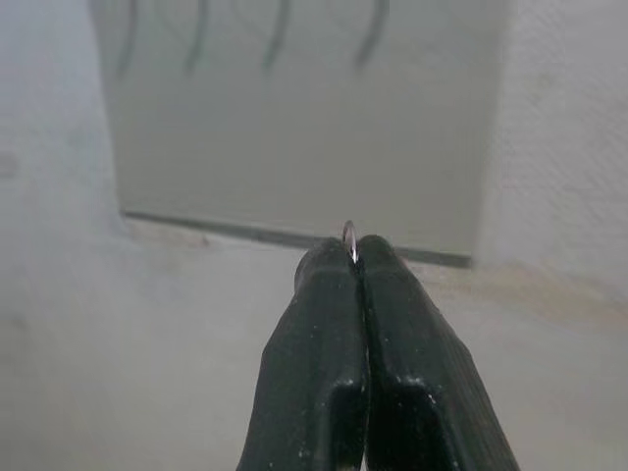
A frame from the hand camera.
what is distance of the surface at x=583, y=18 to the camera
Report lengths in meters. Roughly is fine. 0.15 m
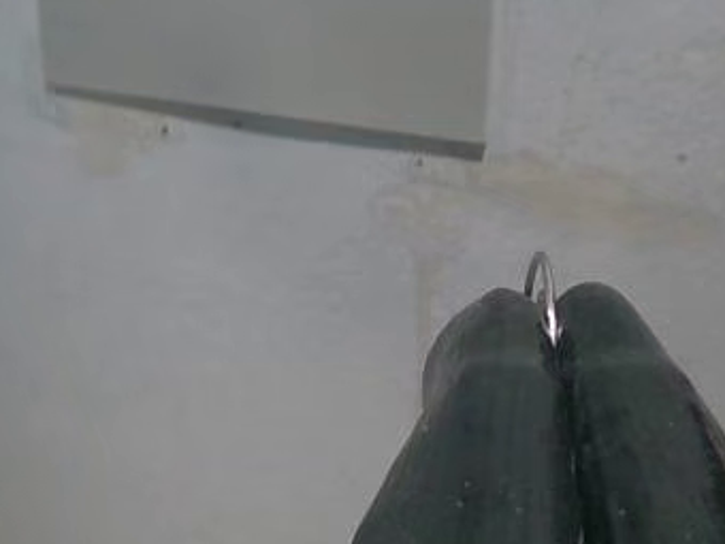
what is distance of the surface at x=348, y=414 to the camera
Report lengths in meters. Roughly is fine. 0.52 m
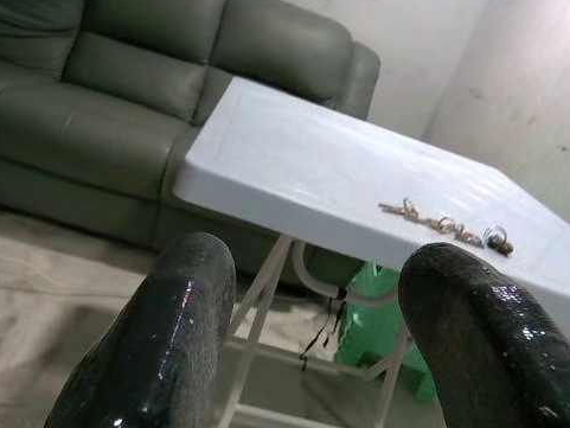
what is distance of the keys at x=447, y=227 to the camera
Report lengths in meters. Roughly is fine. 0.62 m
